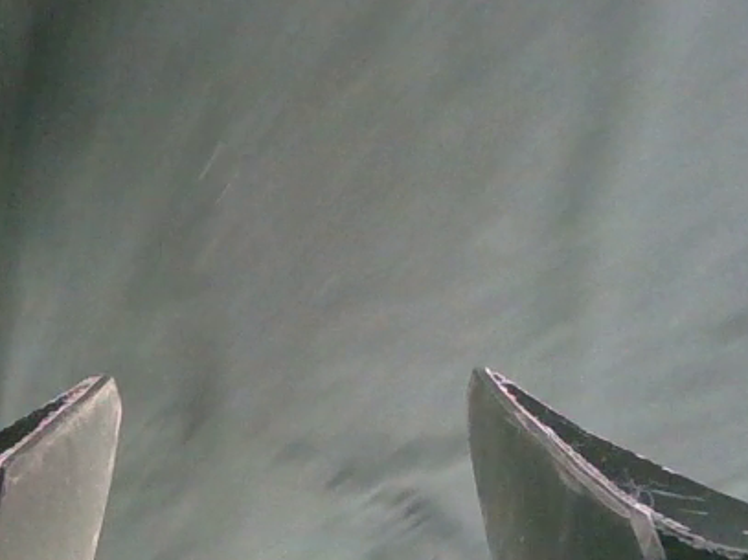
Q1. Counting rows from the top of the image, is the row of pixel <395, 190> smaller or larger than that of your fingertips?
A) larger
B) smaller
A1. B

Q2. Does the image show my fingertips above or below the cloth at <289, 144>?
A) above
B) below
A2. B

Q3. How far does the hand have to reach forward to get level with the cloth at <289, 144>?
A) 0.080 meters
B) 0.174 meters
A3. A

